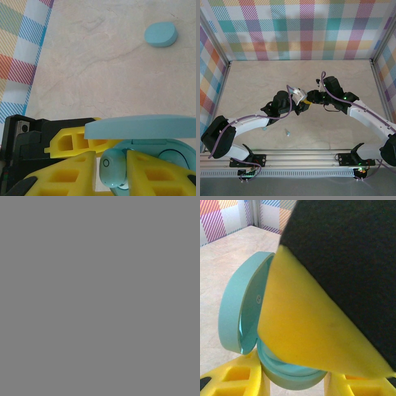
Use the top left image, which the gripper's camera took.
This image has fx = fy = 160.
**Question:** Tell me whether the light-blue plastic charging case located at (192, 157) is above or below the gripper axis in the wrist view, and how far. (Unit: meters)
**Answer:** 0.010 m up

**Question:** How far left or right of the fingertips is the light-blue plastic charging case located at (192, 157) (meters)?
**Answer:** 0.041 m right

